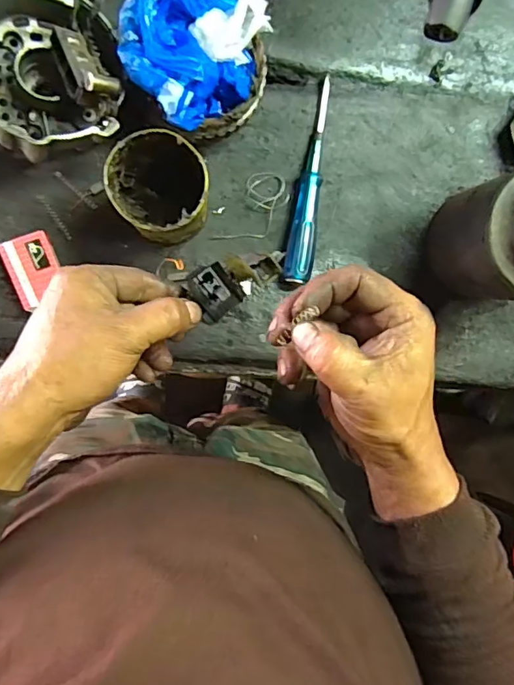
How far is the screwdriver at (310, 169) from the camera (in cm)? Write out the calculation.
Edge pixels: (326, 74), (293, 287)
Physical size across the line of sight ≈ 20.6 cm
Size in pixels = √((326 − 293)² + (287 − 74)²) = 216 px
Focal length ≈ 510 px
Distance from the camera = focal length × physical size ÷ size in pixels = 510 × 20.6 ÷ 216 = 48.6 cm
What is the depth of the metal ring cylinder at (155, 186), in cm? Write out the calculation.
Edge pixels: (155, 128), (155, 243)
Physical size across the line of sight ≈ 9.8 cm
Size in pixels = 243 − 128 = 115 px
Distance from the camera = focal length × physical size ÷ size in pixels = 510 × 9.8 ÷ 115 = 43.5 cm
